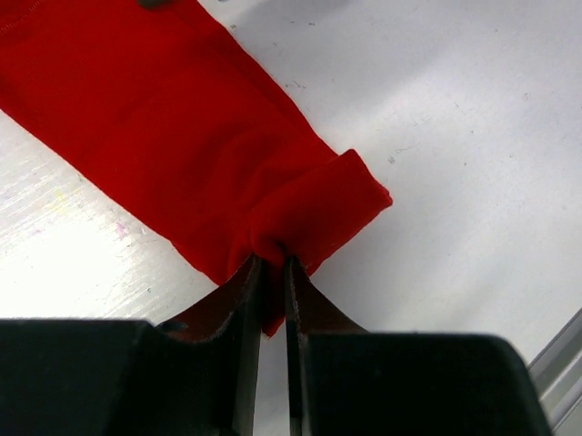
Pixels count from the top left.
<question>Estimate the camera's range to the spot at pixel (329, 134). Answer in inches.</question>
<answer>about 6.9 in</answer>
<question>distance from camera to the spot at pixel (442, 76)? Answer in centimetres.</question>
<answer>about 19.3 cm</answer>
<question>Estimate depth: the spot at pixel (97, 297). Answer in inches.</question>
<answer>about 5.8 in</answer>
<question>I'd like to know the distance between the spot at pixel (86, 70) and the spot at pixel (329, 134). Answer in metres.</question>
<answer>about 0.110 m</answer>
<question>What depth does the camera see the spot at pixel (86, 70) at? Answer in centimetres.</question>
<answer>about 14.7 cm</answer>
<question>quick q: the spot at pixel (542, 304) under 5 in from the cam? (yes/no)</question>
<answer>no</answer>
